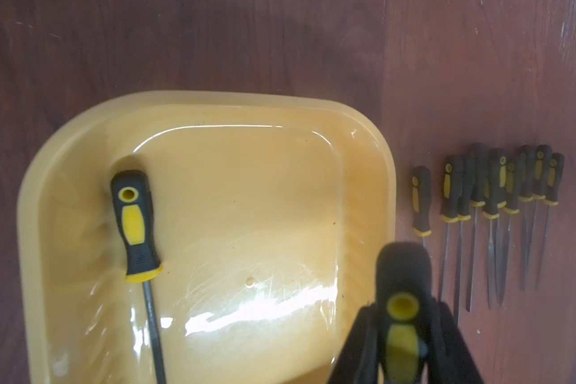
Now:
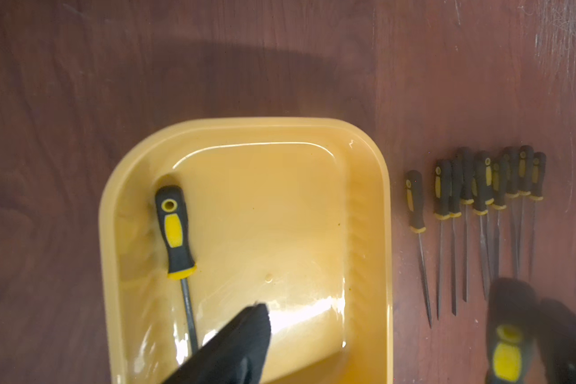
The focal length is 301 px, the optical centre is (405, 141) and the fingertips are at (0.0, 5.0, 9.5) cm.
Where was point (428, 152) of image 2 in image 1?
[439, 147]
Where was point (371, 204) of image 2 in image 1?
[372, 202]
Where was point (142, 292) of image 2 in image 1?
[90, 297]
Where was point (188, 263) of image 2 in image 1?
[152, 263]
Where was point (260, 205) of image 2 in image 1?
[243, 198]
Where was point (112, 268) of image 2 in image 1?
[35, 270]
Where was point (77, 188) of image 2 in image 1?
[12, 168]
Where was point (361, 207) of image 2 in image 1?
[359, 206]
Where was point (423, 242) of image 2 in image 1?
[427, 245]
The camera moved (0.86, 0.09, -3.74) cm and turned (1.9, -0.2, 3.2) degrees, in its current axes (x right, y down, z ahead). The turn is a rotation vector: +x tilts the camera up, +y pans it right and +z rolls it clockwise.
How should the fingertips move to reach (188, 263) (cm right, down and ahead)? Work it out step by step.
In image 1: (152, 263)
Lens distortion: small
With the camera's turn undone = (152, 263) rotated by (-1.9, 0.2, -3.2) degrees = (158, 289)
Shift in x = 158 - 188 = -30 px
Pixels from centre = 158 - 405 = -247 px
Depth = (focal length · move right - pixels from centre · move ahead) / shift = (301 · 0.86 - (-247) · (-3.74)) / (-30) = (258.86 - 923.78) / (-30) = -664.92 / (-30) = 22.2 cm
Right of the camera ≈ -16.1 cm
Down from the camera ≈ 8.4 cm
From the fingertips = (right, down, depth) - fingertips = (-16.1, 8.4, 22.2) - (0.0, 5.0, 9.5) = (-16.1, 3.4, 12.7) cm
Would closing now pinch that exact spot? no
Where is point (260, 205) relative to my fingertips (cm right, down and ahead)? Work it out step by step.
In image 1: (243, 198)
Lens distortion: small
With the camera's turn undone = (243, 198) rotated by (-1.9, 0.2, -3.2) degrees = (247, 217)
Shift in x = 247 - 260 = -13 px
Pixels from centre = 247 - 405 = -158 px
Depth = (focal length · move right - pixels from centre · move ahead) / shift = (301 · 0.86 - (-158) · (-3.74)) / (-13) = (258.86 - 590.92) / (-13) = -332.06 / (-13) = 25.5 cm
Right of the camera ≈ -12.3 cm
Down from the camera ≈ 5.1 cm
From the fingertips = (right, down, depth) - fingertips = (-12.3, 5.1, 25.5) - (0.0, 5.0, 9.5) = (-12.3, 0.1, 16.0) cm
Would closing now pinch that exact spot? no
